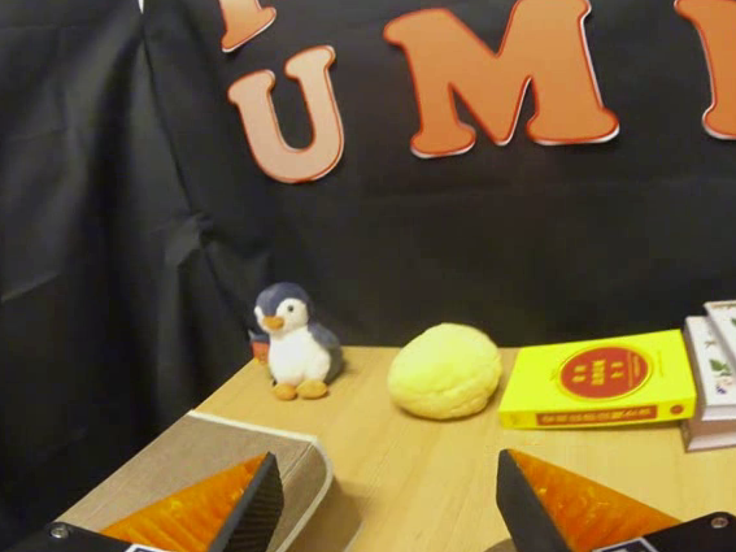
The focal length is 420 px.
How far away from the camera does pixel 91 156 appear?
36.08 inches

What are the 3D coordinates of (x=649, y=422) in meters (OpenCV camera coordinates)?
(0.383, 0.230, 0.460)

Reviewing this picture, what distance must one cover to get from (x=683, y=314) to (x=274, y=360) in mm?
777

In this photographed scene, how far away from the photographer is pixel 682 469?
0.362 meters

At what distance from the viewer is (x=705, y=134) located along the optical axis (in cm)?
51.4

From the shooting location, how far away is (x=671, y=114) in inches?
20.96

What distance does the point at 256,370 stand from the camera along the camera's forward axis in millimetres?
874

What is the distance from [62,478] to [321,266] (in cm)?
90.9

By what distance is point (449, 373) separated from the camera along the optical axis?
580 millimetres

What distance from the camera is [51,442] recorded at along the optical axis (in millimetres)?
728

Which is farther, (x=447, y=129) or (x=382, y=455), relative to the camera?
(x=447, y=129)

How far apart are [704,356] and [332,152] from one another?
2.663ft

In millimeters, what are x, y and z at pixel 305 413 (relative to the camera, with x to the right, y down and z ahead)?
(-110, 272, 700)

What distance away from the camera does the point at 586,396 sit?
0.498 metres

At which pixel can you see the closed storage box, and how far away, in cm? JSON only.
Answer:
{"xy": [295, 490], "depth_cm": 32.9}

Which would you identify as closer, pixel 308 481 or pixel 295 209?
pixel 308 481

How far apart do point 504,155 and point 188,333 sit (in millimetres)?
930

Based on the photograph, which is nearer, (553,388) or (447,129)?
(553,388)
